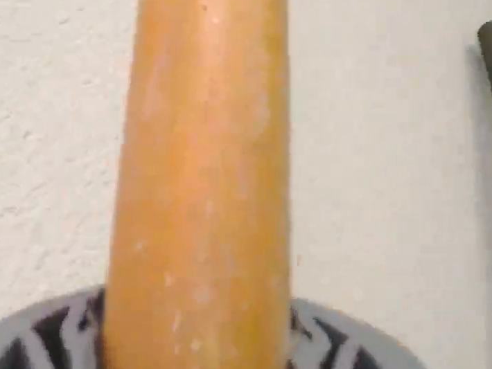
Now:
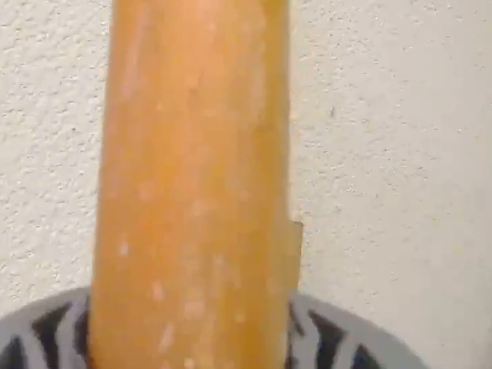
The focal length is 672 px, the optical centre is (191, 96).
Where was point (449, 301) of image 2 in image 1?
out of view
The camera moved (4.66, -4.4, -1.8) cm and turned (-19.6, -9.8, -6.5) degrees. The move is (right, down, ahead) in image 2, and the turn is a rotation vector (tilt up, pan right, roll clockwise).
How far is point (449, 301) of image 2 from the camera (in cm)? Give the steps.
Same point in image 1: out of view, so can't triangulate
Estimated depth ≈ 52.2 cm
